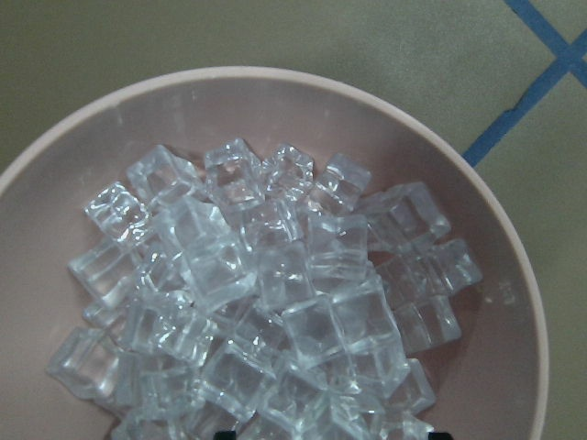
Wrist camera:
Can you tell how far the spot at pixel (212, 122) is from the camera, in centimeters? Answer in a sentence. The spot at pixel (212, 122) has a depth from the camera of 16.6 centimeters.
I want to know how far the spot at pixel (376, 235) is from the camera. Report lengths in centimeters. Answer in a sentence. The distance between the lens and the spot at pixel (376, 235) is 18.0 centimeters.
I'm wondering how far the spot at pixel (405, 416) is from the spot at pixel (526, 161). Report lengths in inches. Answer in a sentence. Going straight from the spot at pixel (526, 161) to the spot at pixel (405, 416) covers 6.1 inches.
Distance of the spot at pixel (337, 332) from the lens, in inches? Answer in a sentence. The spot at pixel (337, 332) is at a depth of 6.9 inches.
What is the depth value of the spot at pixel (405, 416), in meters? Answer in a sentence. From where the picture was taken, the spot at pixel (405, 416) is about 0.186 meters away.
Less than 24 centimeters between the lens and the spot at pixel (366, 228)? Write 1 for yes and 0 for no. 1
